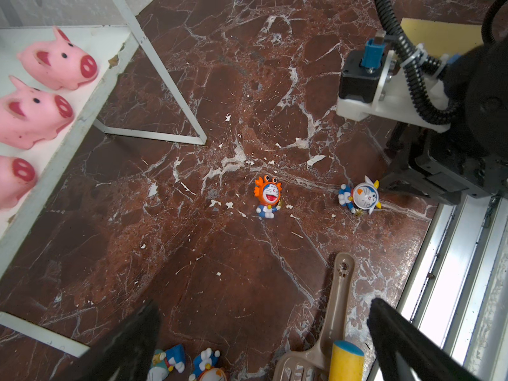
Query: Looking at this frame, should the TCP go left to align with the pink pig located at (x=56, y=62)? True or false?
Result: True
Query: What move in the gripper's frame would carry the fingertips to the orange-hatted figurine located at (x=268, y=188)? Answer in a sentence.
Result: Move the gripper 0.3 inches to the right, 1.1 inches down and 6.8 inches forward.
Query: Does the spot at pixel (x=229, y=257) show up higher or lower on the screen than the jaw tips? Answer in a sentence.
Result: The spot at pixel (x=229, y=257) is higher in the frame.
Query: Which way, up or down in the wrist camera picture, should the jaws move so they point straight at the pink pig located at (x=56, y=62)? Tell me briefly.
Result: Up, as the camera sees it.
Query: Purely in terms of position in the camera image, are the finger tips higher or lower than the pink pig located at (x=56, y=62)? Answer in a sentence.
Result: The finger tips are lower in the camera image.
